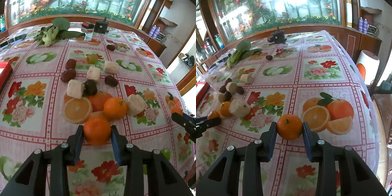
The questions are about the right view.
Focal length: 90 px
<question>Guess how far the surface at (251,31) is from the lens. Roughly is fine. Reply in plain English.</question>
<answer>It's roughly 96 centimetres from the lens.</answer>
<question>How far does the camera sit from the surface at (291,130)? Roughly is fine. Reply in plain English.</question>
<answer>10 centimetres, roughly.</answer>
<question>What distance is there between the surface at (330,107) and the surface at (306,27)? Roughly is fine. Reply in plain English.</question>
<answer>Best guess: 115 centimetres.</answer>
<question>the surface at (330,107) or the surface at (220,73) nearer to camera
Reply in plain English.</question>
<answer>The surface at (330,107) is the nearer one.</answer>
